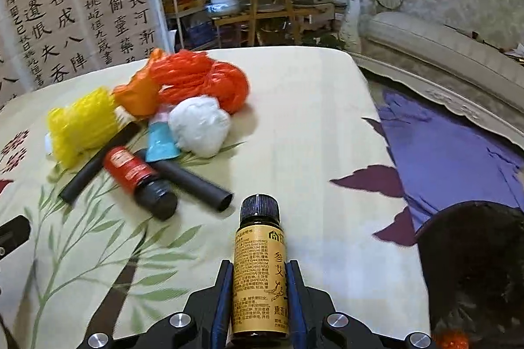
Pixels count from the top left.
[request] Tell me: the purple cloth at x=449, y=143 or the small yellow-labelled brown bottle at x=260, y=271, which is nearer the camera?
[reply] The small yellow-labelled brown bottle.
